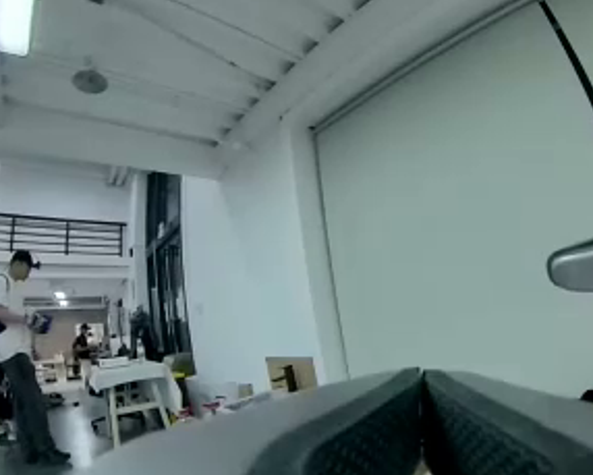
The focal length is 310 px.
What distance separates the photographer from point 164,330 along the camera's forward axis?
5838 mm

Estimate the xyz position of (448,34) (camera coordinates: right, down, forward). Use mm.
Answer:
(781, -1179, 1430)

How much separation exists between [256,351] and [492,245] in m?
2.077

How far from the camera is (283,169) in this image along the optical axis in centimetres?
238.7

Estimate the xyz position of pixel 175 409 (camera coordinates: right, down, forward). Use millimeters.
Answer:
(-1116, 1449, 2692)

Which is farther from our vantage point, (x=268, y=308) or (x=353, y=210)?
(x=268, y=308)

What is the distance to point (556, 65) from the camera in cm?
97.8

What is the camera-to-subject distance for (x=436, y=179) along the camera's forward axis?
5.009 ft

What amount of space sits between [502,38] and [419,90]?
0.565 metres

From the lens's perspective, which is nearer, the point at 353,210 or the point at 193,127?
the point at 353,210

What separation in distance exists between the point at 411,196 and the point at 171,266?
5.036 metres

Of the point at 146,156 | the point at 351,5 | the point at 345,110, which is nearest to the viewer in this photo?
the point at 351,5

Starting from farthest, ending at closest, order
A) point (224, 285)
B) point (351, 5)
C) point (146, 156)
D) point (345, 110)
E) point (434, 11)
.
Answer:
point (224, 285), point (146, 156), point (345, 110), point (351, 5), point (434, 11)

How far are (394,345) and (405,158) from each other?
1.103m

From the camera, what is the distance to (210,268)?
3484mm

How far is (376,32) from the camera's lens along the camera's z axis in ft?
5.246

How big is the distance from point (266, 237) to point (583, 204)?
83.98 inches

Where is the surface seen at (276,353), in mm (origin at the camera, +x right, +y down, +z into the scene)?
(-175, 862, 2397)

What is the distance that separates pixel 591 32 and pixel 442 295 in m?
1.539

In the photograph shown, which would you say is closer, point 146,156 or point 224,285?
point 146,156

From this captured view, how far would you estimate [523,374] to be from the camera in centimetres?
112.2

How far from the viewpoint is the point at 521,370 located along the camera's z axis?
1132 mm

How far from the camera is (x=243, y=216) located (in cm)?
287.8
